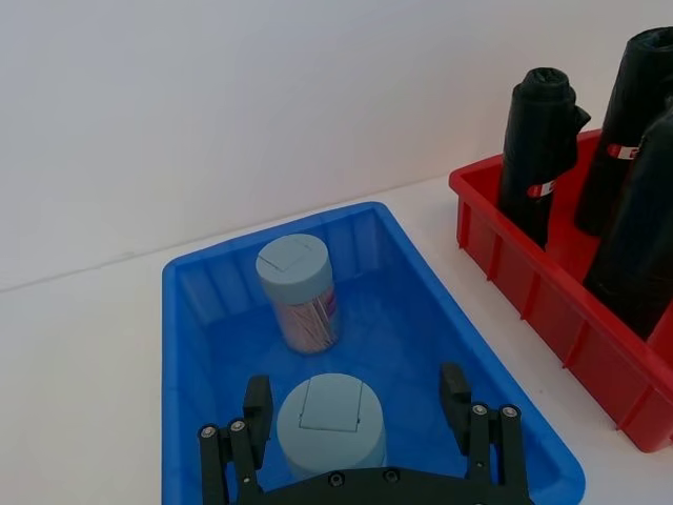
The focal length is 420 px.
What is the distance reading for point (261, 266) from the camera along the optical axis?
269 millimetres

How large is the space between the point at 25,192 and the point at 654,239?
1.499ft

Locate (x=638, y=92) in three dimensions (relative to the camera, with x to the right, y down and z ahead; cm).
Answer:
(20.5, -10.5, 28.0)

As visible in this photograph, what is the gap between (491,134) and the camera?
0.468 meters

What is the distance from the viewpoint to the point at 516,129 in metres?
0.269

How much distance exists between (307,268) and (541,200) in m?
0.173

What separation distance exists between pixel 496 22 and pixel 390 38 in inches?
4.24

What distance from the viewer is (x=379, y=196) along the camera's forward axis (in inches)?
18.35

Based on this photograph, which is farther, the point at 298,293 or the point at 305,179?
the point at 305,179

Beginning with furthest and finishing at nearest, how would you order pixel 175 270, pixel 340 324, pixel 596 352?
1. pixel 340 324
2. pixel 175 270
3. pixel 596 352

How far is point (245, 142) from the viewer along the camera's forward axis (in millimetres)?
389

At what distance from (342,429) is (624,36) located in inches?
19.67

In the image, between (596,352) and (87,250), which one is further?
(87,250)

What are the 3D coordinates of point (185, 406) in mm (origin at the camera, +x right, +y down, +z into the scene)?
(-83, 86, 223)

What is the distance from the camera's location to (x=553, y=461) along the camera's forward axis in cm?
17.6

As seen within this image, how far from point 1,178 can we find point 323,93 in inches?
11.17

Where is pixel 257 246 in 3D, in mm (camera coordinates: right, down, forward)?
(-61, 0, 313)

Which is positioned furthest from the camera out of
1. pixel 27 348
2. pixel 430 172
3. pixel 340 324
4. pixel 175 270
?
pixel 430 172

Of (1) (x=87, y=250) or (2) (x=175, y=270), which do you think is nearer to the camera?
(2) (x=175, y=270)

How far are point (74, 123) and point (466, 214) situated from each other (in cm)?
33.4

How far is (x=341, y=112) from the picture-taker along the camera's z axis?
0.399 metres

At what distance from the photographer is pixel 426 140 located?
0.447m

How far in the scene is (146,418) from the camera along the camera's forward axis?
0.961 feet
